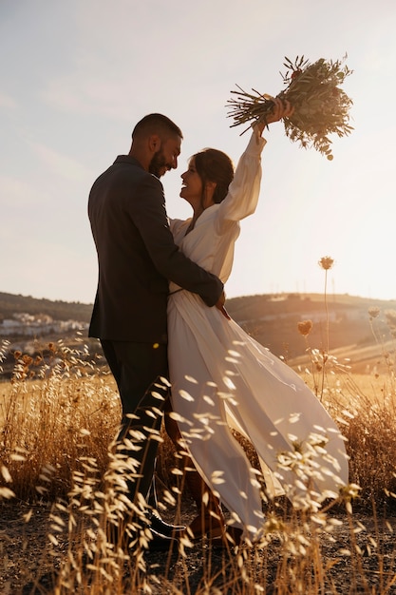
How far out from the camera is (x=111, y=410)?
551 cm

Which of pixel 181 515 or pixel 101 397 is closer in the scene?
pixel 181 515

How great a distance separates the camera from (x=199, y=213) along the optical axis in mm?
3703

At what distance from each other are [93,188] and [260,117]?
1.04m

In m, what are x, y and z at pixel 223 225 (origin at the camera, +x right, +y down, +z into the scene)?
(0.14, -0.38, 3.46)

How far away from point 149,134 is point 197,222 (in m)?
0.59

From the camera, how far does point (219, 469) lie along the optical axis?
3.37m

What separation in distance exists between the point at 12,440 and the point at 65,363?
2.65 feet

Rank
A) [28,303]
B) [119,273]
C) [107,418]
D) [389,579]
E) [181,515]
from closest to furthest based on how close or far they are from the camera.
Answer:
[389,579]
[119,273]
[181,515]
[107,418]
[28,303]

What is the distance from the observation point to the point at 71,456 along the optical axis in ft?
16.1

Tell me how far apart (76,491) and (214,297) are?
142 cm

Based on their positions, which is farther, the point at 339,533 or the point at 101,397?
the point at 101,397

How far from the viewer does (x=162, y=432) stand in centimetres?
515

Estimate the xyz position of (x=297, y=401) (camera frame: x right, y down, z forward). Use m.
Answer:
(0.53, 0.55, 3.46)

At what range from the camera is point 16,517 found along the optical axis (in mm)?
4270

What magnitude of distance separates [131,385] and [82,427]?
5.92 ft

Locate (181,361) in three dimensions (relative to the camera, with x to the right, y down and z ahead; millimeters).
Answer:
(-85, 339, 3436)

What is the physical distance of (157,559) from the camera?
11.1 ft

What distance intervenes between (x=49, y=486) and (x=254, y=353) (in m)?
2.15

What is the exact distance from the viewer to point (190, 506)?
4535 mm

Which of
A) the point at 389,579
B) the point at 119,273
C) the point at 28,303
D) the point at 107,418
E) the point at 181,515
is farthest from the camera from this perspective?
the point at 28,303

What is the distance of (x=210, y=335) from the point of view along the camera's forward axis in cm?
343
